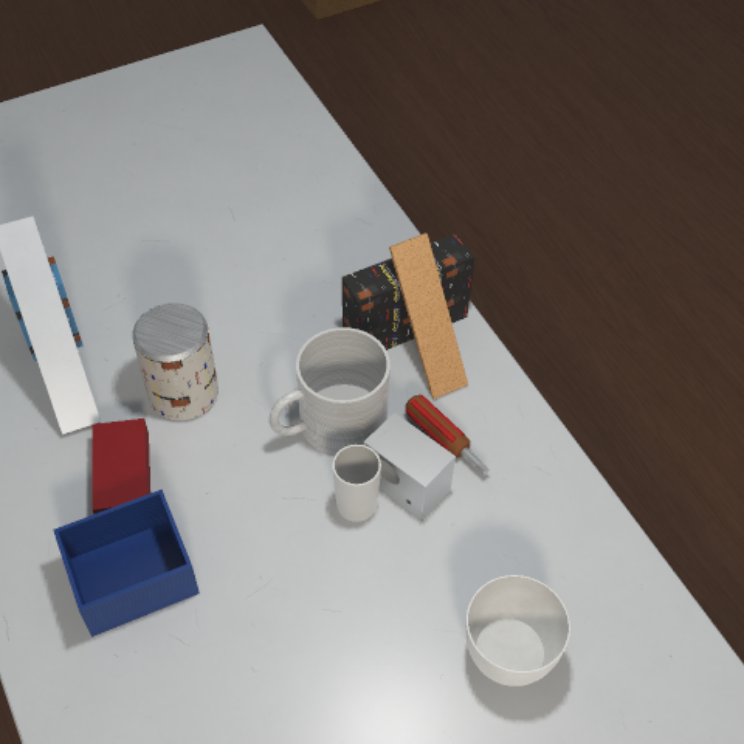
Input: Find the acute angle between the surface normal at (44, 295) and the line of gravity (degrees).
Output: 45°
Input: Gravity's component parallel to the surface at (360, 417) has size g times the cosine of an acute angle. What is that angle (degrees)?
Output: 0°
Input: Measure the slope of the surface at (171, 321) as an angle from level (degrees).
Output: 0°
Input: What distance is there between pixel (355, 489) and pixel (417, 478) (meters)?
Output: 0.060 meters
